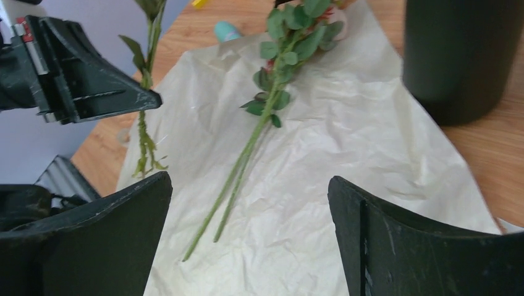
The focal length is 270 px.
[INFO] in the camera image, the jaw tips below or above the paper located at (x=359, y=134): below
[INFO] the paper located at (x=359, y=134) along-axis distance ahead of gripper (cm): 14.8
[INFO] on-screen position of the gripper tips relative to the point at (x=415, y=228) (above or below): above
